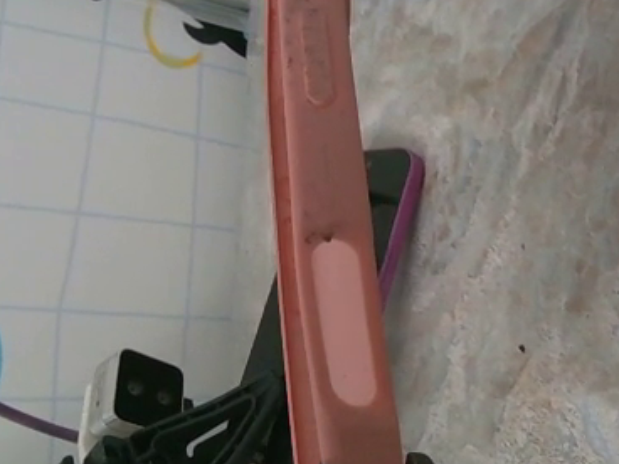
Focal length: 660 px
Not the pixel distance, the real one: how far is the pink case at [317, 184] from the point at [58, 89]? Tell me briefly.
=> Somewhere around 572 mm.
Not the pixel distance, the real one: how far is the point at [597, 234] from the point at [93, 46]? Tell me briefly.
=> Somewhere around 548 mm.
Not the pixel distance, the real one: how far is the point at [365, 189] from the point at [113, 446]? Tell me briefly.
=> Somewhere around 250 mm.
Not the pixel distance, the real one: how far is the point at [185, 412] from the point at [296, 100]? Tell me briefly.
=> Somewhere around 232 mm.
